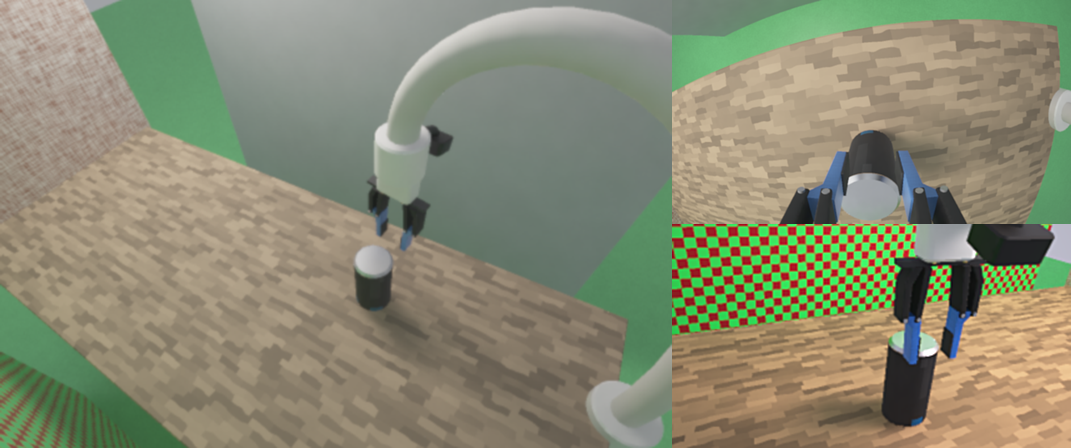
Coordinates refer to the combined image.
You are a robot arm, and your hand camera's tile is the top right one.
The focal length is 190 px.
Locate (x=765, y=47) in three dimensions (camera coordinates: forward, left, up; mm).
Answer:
(936, 609, 372)

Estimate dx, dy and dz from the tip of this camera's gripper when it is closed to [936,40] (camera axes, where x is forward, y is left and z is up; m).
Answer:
(0.090, -0.091, 0.144)

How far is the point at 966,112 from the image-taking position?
10.74 inches

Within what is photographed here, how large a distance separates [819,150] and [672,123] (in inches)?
17.20

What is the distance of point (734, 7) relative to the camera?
0.591m

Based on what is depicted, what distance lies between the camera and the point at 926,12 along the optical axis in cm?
87.0

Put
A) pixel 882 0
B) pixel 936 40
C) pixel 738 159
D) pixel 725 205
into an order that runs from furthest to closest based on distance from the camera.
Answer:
pixel 882 0 → pixel 725 205 → pixel 738 159 → pixel 936 40

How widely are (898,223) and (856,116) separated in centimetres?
24.4

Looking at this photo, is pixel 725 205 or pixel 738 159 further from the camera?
pixel 725 205

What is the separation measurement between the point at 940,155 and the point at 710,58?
1.466 meters

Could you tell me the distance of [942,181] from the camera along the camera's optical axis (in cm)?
30.9

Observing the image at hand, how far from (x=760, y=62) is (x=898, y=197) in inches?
10.77

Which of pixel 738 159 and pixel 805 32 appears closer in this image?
pixel 738 159

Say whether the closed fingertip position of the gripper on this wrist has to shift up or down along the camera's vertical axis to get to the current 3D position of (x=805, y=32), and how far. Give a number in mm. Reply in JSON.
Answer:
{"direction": "up", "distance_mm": 467}

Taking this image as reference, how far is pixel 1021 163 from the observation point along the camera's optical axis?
29.9 cm

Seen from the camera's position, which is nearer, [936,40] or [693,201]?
[936,40]

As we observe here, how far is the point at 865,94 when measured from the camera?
270 millimetres

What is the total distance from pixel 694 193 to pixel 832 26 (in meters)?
0.942

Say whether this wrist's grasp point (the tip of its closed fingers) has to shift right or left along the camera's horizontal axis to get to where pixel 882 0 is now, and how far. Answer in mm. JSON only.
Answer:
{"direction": "right", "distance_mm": 55}

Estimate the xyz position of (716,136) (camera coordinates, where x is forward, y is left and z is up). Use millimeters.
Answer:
(299, 322, -51)

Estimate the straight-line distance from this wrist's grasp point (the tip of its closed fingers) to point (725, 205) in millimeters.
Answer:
486

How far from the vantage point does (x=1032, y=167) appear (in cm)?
30.2

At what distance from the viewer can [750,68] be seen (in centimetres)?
26.2

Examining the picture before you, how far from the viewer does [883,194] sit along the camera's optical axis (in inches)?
6.76

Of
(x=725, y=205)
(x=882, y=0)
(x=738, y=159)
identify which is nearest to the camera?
(x=738, y=159)

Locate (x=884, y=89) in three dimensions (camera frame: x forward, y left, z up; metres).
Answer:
(0.267, -0.019, 0.032)

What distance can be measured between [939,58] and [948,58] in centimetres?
1.5
